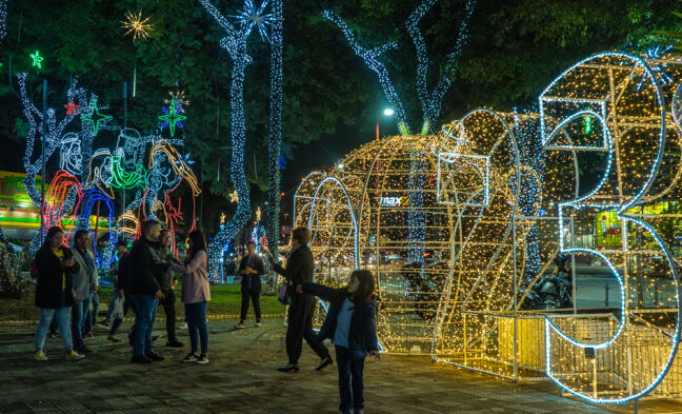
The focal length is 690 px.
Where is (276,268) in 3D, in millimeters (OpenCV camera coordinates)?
(-878, 828, 9264)

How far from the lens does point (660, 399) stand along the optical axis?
759 cm

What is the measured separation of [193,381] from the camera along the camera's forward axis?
26.7 ft

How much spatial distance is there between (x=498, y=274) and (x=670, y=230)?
2405 mm

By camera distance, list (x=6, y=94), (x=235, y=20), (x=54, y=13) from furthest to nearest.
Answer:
(x=6, y=94), (x=235, y=20), (x=54, y=13)

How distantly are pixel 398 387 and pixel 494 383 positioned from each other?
1262 mm

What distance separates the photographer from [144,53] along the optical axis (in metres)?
24.3

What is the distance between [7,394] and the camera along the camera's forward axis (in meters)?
7.14

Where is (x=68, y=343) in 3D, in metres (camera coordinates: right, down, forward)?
(-3.82, 1.92, 9.51)

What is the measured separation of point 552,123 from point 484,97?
30.4ft

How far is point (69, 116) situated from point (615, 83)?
74.0 feet

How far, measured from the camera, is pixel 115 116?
30.3 m

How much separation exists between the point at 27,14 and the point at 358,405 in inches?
693

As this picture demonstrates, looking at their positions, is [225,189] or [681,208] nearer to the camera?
[681,208]

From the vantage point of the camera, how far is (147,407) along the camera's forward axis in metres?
6.72

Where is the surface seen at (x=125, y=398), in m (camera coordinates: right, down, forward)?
(-2.26, 2.01, 7.11)

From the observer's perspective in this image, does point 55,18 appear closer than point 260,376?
No

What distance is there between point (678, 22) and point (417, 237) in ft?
28.3

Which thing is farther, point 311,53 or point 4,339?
point 311,53

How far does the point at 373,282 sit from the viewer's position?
6653mm

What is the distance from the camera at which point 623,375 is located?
8210 mm

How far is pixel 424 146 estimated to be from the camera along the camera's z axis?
11.1 metres

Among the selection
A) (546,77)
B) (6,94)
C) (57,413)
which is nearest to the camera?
(57,413)
